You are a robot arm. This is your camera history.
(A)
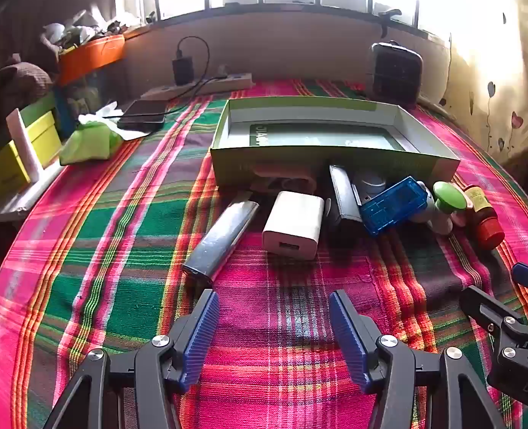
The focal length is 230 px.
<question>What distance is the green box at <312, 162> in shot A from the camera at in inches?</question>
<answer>Depth: 7 inches.</answer>
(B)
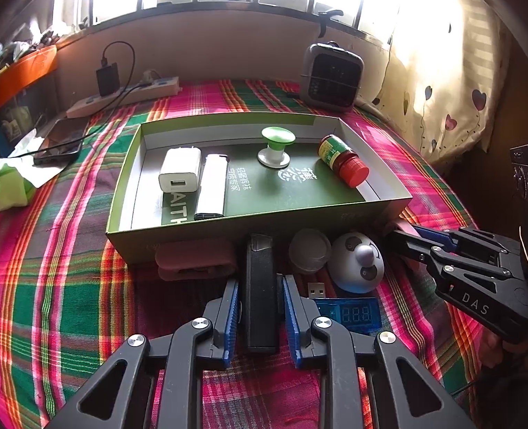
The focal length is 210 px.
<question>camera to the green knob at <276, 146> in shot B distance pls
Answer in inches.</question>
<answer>Roughly 8 inches.</answer>
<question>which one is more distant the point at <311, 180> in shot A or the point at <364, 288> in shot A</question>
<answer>The point at <311, 180> in shot A.</answer>
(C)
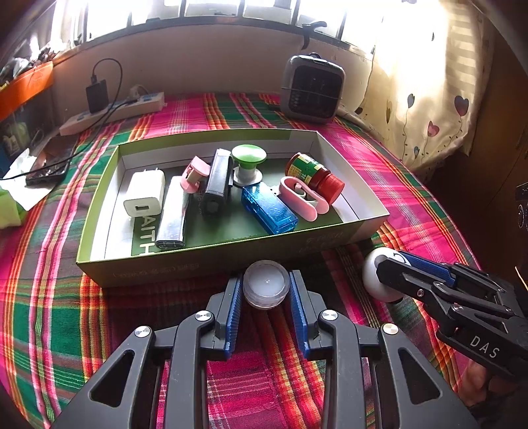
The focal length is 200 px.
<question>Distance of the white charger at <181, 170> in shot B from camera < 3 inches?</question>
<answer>No.</answer>
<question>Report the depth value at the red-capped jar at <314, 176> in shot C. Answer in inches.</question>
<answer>Close to 7 inches.</answer>
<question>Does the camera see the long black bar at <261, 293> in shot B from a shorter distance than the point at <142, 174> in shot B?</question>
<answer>Yes.</answer>
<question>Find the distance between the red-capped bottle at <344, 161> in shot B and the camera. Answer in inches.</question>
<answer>Looks like 8 inches.</answer>
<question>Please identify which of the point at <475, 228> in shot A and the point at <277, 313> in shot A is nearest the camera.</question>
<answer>The point at <277, 313> in shot A sits closer.</answer>
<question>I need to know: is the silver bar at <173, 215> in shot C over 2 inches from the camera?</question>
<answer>Yes.</answer>
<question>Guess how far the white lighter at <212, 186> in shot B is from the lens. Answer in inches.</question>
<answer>About 7 inches.</answer>
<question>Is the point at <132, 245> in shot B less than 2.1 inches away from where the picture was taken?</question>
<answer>No.</answer>
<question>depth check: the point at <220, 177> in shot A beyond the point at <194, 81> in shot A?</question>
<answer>No.</answer>
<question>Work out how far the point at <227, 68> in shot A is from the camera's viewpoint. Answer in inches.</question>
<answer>About 19 inches.</answer>
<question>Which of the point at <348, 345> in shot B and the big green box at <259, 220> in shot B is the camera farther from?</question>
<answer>The big green box at <259, 220> in shot B is the more distant one.</answer>
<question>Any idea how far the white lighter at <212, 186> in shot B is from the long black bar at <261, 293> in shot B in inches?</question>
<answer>Just about 4 inches.</answer>
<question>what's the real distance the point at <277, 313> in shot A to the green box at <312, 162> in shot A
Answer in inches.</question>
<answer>roughly 5 inches</answer>
